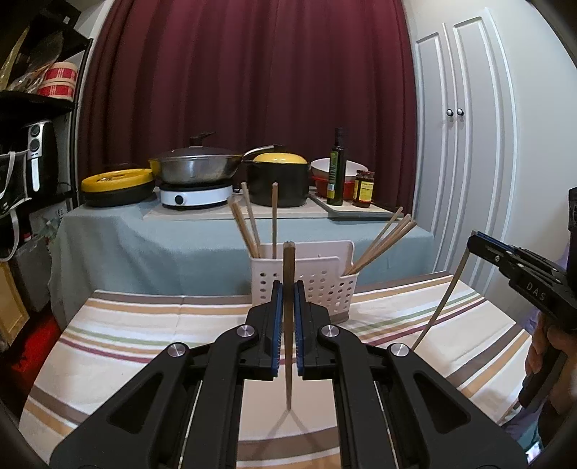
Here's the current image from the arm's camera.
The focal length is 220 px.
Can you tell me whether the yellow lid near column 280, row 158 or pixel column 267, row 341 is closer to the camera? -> pixel column 267, row 341
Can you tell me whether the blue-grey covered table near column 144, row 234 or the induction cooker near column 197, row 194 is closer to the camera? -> the blue-grey covered table
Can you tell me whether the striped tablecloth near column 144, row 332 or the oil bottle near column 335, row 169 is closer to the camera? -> the striped tablecloth
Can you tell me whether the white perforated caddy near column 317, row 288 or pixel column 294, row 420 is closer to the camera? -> pixel column 294, row 420
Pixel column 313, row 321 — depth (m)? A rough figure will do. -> 0.09m
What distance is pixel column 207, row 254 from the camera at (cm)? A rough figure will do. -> 54cm
